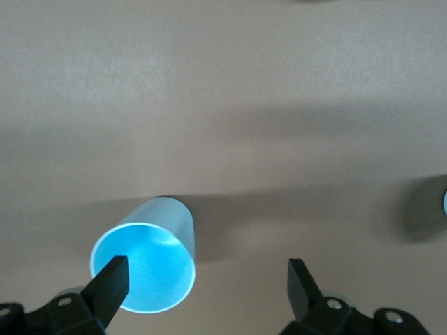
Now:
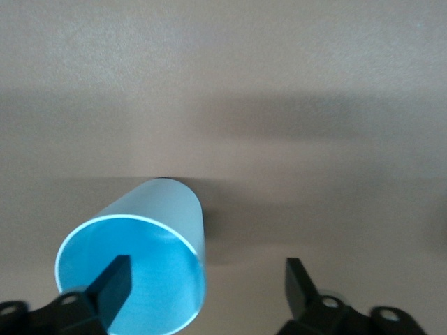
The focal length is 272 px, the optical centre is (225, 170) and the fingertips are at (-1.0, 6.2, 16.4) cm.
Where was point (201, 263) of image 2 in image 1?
[192, 258]
